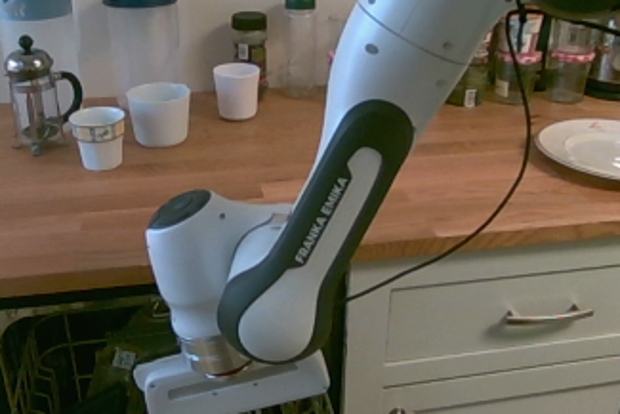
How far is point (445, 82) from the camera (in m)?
0.63
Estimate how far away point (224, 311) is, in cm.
66.6
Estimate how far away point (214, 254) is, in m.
0.73
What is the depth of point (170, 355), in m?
0.81
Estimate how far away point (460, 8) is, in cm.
59.4
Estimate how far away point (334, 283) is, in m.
0.65
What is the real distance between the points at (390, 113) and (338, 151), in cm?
5.1
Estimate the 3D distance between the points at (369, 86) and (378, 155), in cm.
5.6
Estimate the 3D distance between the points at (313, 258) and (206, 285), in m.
0.15
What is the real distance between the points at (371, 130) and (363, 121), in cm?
1.0
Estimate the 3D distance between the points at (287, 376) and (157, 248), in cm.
20.9
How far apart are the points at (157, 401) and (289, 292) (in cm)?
26.7
